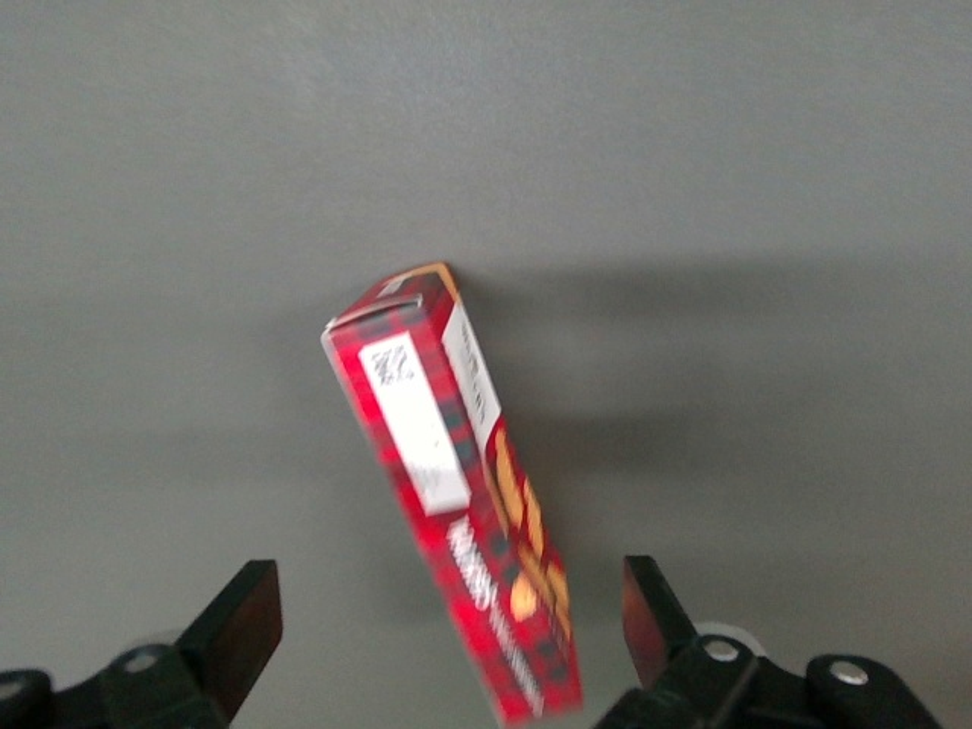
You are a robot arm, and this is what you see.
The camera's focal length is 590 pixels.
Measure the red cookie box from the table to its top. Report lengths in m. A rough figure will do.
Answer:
0.11
